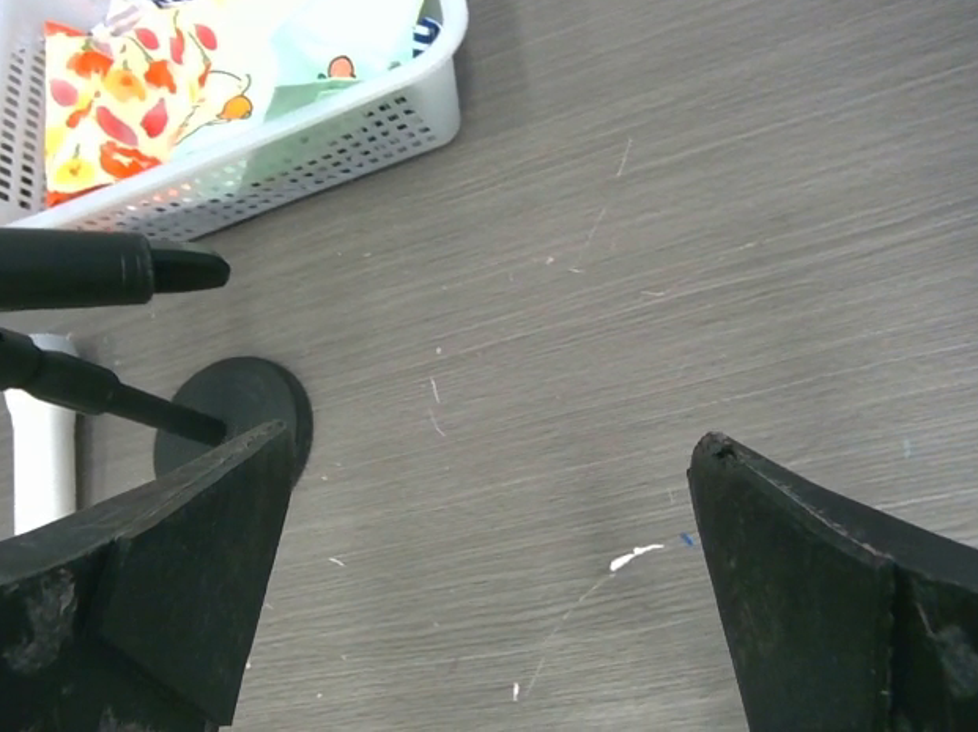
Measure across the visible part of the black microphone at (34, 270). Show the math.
Actual span ≈ 3.2 cm
Endpoints: (34, 308), (36, 228)
Span in pixels = sqrt((36 - 34)^2 + (308 - 228)^2) = 80 px
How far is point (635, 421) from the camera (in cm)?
36.9
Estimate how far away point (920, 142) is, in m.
0.37
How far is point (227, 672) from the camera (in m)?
0.12
